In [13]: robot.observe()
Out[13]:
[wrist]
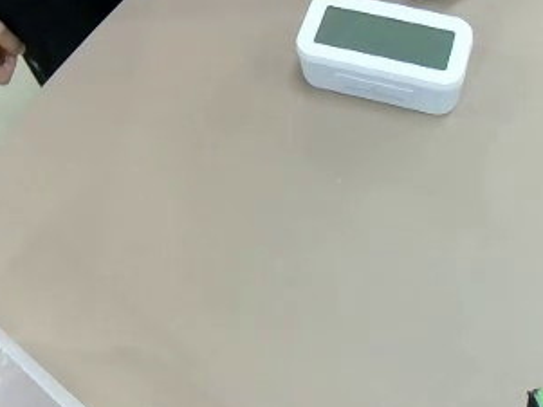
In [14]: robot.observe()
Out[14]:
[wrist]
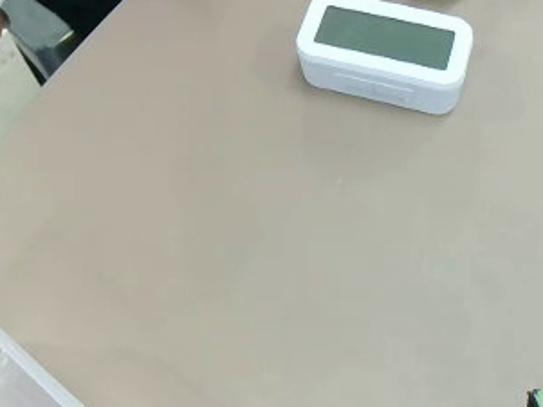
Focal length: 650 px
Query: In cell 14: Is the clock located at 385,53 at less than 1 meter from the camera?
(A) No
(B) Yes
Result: B
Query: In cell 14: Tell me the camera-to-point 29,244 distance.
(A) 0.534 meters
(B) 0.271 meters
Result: A
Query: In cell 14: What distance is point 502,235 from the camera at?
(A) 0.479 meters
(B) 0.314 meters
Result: A
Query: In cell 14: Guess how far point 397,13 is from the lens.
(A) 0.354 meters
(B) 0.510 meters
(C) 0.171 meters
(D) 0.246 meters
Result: B
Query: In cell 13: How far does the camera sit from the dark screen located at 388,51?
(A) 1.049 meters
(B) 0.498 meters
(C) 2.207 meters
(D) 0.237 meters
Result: B
